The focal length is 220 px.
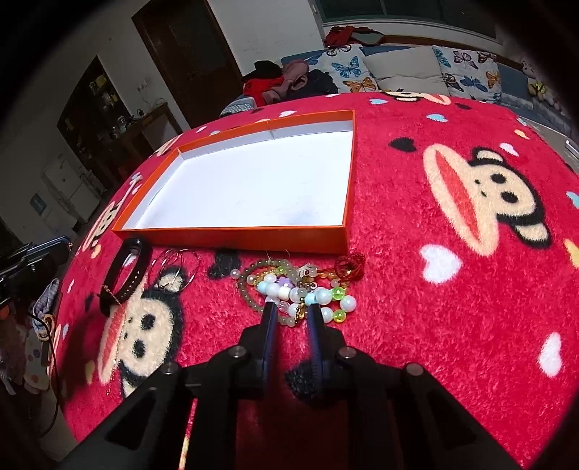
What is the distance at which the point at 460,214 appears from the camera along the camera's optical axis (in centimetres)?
13.9

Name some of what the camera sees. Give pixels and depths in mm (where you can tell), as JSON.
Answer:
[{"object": "red knot charm", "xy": [349, 265], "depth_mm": 136}, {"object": "black band", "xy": [126, 275]}, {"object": "empty orange box", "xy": [232, 237], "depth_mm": 162}]

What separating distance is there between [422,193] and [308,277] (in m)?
0.124

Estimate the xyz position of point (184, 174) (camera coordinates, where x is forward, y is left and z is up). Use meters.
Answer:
(0.310, 0.168, 0.119)

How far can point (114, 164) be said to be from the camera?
1.971 m

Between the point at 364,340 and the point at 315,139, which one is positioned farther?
the point at 315,139

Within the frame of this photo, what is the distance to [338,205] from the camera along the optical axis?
17.7 centimetres

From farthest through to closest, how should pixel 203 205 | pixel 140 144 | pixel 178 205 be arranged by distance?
pixel 140 144, pixel 178 205, pixel 203 205

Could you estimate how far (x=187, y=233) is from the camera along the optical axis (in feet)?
0.575

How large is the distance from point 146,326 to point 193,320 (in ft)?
0.191

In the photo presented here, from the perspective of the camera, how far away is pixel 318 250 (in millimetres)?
150

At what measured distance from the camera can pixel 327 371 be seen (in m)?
0.071

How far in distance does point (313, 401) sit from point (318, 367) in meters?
0.046

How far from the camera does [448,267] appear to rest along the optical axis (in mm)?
121

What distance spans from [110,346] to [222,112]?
1402mm

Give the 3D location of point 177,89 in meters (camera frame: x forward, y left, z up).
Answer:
(1.712, 1.226, 1.738)

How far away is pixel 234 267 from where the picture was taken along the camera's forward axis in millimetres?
174
